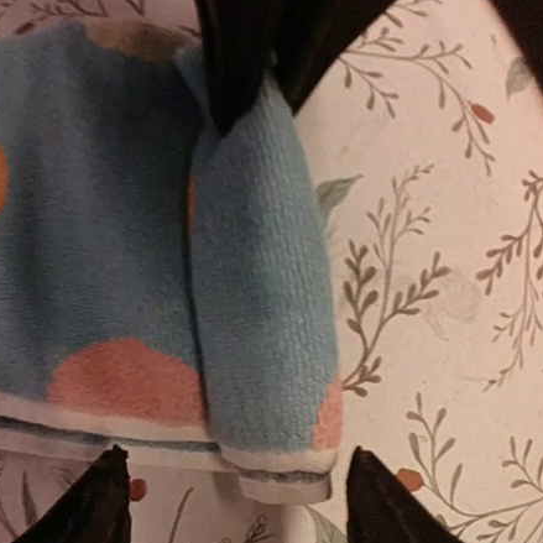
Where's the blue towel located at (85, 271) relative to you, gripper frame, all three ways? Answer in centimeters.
Left by 4 centimetres; up by 3 centimetres; forward by 4 centimetres
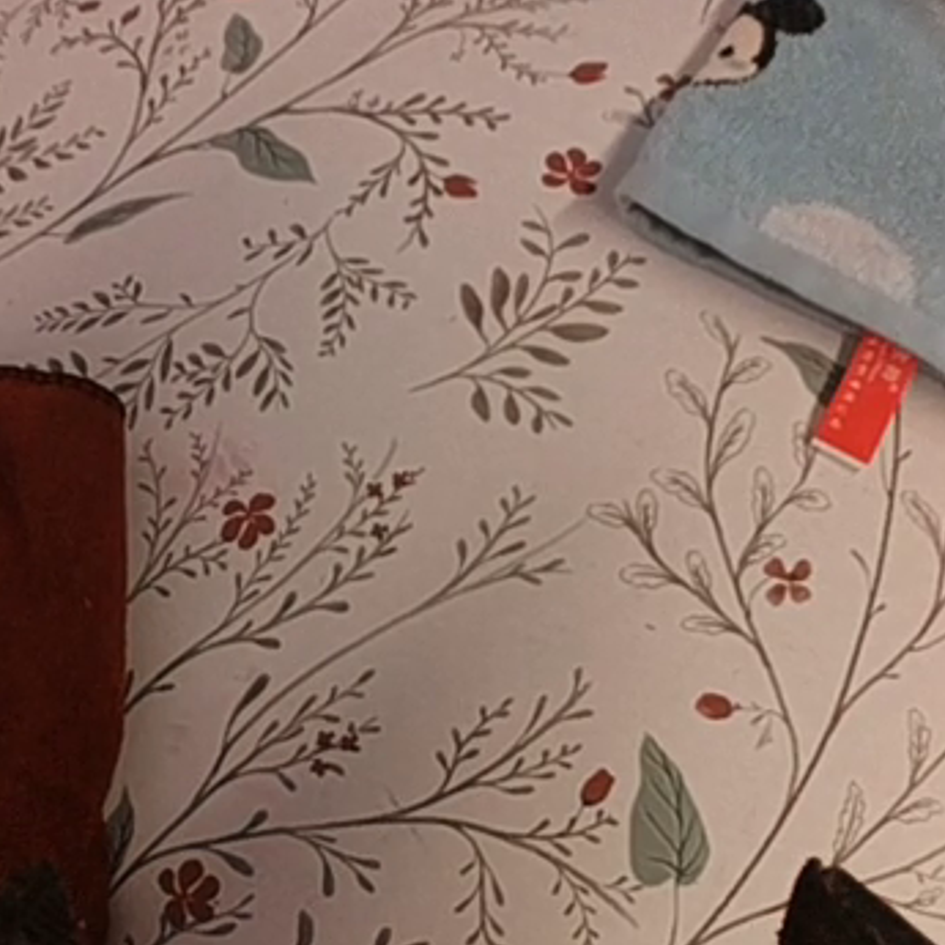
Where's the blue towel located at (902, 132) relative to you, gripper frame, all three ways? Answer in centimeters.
Right by 13 centimetres; up by 7 centimetres; forward by 18 centimetres
